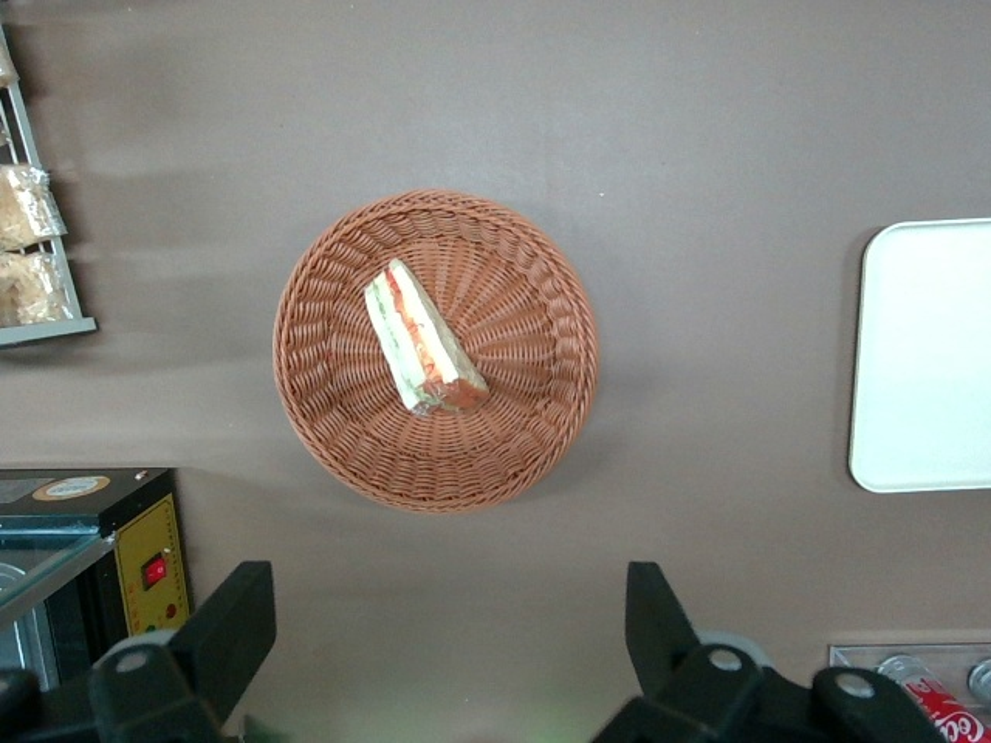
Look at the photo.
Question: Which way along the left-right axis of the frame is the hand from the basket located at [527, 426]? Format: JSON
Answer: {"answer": "left"}

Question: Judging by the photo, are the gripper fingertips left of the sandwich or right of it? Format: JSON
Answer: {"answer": "right"}

